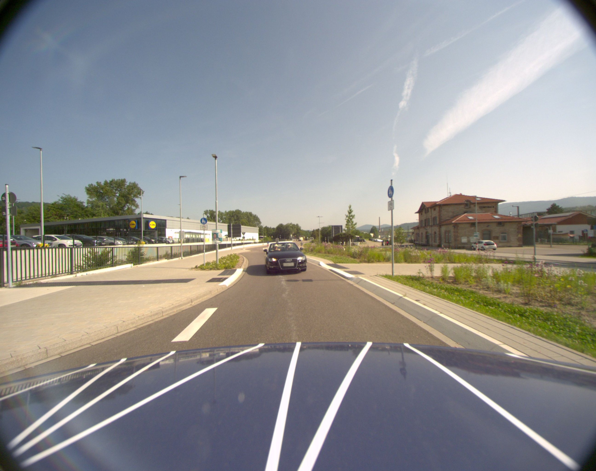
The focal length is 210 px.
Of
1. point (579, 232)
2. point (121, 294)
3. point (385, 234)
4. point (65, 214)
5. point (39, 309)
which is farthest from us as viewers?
point (65, 214)

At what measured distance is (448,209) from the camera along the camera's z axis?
41.2 metres

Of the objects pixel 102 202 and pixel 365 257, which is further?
pixel 102 202

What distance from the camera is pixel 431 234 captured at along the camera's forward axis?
4607 centimetres

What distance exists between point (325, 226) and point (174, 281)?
69218 mm

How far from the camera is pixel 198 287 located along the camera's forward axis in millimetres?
7148

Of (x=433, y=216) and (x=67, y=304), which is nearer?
(x=67, y=304)

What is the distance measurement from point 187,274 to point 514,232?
46446 millimetres

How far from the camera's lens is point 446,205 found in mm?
41316

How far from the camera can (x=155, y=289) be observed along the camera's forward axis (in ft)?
22.5

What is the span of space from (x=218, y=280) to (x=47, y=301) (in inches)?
178

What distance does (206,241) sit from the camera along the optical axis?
56.1 m

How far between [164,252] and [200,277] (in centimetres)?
1057

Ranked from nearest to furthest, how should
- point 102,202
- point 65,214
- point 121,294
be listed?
point 121,294 < point 65,214 < point 102,202

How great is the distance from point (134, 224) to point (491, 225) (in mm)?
70309

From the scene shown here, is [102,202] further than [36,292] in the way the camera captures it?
Yes

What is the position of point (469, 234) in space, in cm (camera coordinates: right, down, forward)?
(2871, -60, 3525)

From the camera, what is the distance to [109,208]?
256ft

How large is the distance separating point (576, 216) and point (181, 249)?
91.4 meters

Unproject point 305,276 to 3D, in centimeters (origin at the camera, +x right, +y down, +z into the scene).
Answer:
(28, 162, 869)

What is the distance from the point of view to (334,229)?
5946 cm

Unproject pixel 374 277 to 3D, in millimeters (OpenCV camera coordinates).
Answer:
(2840, 1490, 7862)

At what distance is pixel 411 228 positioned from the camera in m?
60.9
